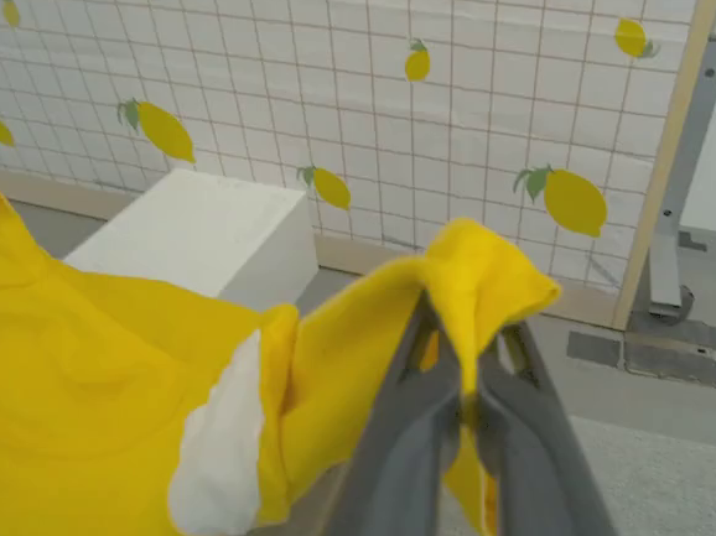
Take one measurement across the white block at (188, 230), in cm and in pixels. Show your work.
Actual size ≈ 27.3 cm
Edges: (118, 214), (315, 259)
Size in the image = √((315 − 118)² + (259 − 214)²) = 202 px
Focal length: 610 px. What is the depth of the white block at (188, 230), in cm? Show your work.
Distance = focal length × actual size / size in the image = 610 × 27.3 / 202 = 82.4 cm
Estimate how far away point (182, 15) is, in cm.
75.4
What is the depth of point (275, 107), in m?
0.80
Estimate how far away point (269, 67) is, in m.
0.77
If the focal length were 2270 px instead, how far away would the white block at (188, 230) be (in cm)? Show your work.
Distance = focal length × actual size / size in the image = 2270 × 27.3 / 202 = 306.8 cm
